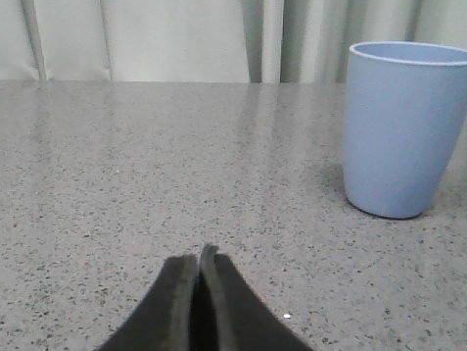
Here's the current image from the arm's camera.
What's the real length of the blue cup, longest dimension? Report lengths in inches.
5 in
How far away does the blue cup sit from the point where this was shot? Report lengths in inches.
11 in
